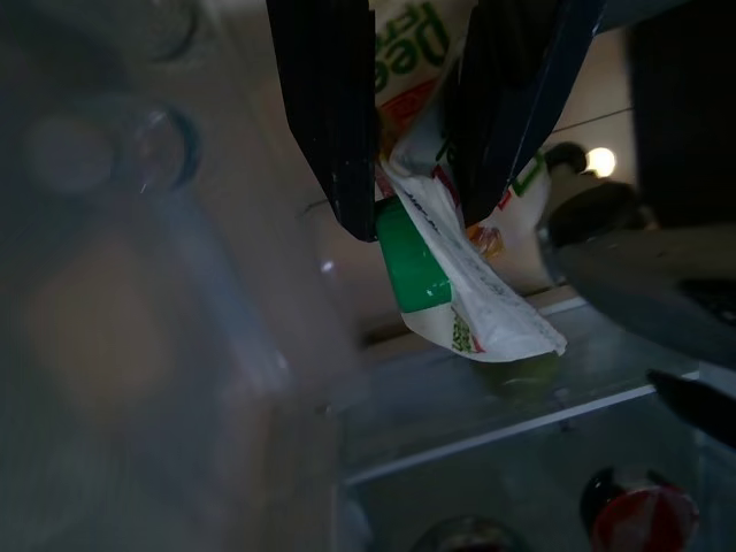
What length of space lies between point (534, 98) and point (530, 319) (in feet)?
0.142

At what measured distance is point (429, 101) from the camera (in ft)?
0.276

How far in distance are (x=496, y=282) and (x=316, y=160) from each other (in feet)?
0.133

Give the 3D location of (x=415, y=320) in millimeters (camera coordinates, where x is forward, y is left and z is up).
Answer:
(102, -10, -8)

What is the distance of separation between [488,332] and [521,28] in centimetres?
5.5

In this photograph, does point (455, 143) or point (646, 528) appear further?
point (646, 528)

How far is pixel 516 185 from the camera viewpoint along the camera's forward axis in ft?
0.383

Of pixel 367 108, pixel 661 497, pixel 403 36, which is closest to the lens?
pixel 367 108

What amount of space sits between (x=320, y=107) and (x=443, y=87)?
2.7 cm

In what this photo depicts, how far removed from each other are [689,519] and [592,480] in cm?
9.6

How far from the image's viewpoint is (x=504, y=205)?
11.7cm

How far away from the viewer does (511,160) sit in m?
0.077

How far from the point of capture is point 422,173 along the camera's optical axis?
0.085m

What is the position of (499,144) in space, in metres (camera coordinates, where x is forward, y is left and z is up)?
(0.075, -0.021, 0.023)

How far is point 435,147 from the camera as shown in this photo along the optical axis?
85 millimetres

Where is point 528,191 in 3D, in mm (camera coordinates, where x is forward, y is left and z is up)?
(119, -42, 24)

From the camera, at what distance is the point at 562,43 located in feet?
0.202

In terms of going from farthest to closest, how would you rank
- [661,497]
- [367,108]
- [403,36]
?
1. [661,497]
2. [403,36]
3. [367,108]

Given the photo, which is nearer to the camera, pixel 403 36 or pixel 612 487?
pixel 403 36

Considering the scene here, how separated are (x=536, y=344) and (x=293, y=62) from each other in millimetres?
70

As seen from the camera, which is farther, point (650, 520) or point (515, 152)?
point (650, 520)

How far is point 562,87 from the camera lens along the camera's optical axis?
0.068 meters

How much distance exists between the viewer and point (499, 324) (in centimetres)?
9.2
